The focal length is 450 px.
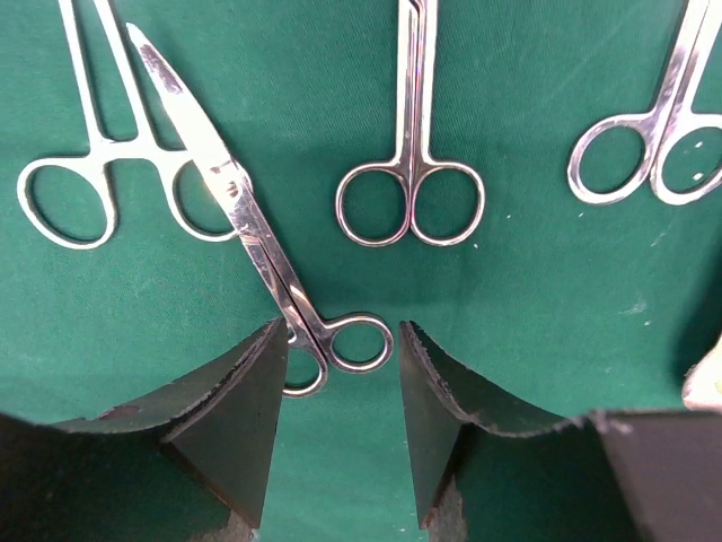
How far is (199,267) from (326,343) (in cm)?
5.4

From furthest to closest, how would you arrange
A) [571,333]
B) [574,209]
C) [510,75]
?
1. [571,333]
2. [574,209]
3. [510,75]

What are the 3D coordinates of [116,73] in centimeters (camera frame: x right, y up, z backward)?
(-6.7, 5.6, -12.1)

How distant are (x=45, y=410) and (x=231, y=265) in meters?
0.112

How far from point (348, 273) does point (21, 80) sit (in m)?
0.109

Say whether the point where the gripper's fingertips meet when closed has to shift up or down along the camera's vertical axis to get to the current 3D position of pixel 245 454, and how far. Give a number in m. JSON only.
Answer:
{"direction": "down", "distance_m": 0.021}

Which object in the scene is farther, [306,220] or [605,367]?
[605,367]

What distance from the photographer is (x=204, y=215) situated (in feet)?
0.469

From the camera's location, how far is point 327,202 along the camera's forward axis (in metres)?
0.142

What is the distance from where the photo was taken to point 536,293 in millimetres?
160

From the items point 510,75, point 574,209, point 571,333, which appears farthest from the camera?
point 571,333

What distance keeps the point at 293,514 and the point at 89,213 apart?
0.582 ft

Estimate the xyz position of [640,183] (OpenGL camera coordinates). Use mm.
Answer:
(90, 29, -140)

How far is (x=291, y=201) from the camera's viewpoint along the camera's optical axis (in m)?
0.141

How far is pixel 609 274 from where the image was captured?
157 mm

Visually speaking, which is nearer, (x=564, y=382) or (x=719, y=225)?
(x=719, y=225)

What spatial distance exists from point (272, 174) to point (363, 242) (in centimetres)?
3.7

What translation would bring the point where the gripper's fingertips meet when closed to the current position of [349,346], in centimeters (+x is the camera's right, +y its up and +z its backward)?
(0.1, -1.0, -2.2)

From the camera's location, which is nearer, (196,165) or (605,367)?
(196,165)

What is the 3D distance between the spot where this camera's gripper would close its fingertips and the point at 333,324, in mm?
16

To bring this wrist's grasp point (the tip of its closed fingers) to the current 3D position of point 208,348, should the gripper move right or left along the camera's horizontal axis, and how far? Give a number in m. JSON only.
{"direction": "left", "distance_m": 0.053}

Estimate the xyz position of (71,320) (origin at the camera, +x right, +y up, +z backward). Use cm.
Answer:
(-10.5, -1.6, -16.1)

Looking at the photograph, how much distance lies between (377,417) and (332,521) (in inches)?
3.30

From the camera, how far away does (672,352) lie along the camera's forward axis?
17.6 cm

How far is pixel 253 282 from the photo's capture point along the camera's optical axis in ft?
0.511

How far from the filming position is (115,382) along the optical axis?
6.97 inches

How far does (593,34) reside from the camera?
0.387 feet
